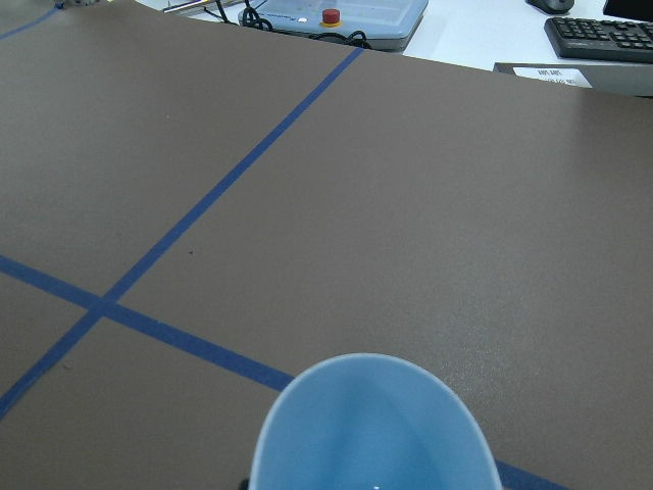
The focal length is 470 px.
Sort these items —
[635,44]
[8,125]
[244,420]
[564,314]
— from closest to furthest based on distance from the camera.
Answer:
1. [244,420]
2. [564,314]
3. [8,125]
4. [635,44]

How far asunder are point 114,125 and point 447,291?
0.320 metres

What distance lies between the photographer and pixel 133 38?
55.0 centimetres

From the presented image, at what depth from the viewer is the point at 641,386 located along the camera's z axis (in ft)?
0.767

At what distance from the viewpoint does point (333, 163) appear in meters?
0.371

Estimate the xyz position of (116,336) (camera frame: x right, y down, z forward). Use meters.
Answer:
(-0.114, 0.051, 0.256)

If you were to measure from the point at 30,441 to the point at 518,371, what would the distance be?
0.777ft

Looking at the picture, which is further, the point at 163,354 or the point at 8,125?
the point at 8,125

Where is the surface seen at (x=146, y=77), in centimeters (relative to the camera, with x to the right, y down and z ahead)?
(-18.4, -17.0, 48.0)

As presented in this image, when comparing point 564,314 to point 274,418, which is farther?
point 564,314

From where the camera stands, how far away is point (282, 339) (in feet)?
0.833

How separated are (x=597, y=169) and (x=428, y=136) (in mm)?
133

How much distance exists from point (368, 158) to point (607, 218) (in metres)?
0.176

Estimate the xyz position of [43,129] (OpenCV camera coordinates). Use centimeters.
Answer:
(-24.7, -9.9, 40.8)

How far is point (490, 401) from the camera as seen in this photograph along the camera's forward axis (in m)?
0.228

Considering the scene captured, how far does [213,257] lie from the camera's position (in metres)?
0.298

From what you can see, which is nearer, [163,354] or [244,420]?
[244,420]

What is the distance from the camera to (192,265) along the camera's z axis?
0.293m

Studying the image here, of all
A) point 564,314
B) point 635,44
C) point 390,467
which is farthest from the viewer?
point 635,44

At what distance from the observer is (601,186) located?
0.350m

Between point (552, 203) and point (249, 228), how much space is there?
215 mm

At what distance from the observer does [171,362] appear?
24.4 cm

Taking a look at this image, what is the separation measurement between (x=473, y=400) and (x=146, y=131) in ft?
1.101
